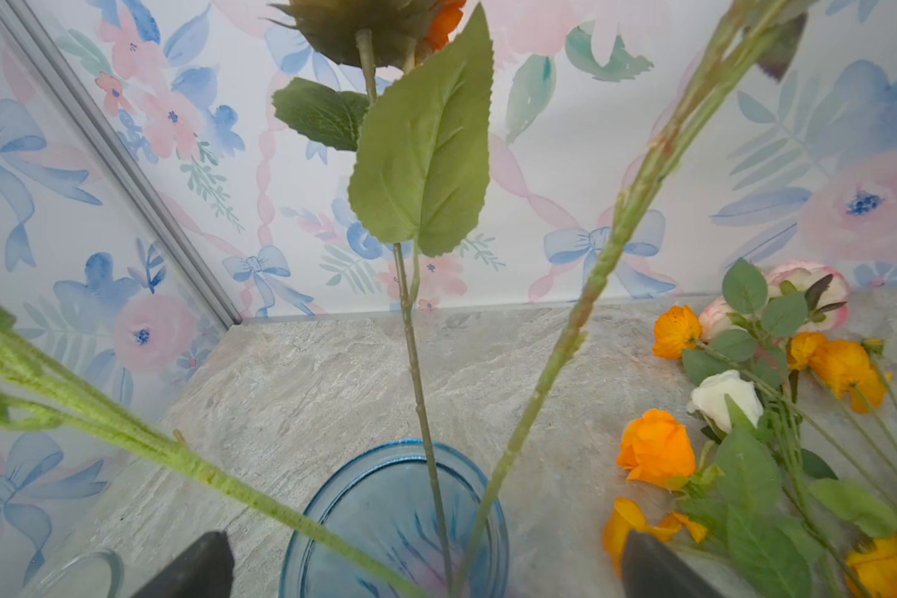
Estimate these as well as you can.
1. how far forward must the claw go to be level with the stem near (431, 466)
8.8 cm
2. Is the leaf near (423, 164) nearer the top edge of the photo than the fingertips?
yes
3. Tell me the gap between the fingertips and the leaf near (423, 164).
14.0 cm
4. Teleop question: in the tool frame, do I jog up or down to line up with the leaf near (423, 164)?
up
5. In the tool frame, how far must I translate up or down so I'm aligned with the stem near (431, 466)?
down by 6.4 cm
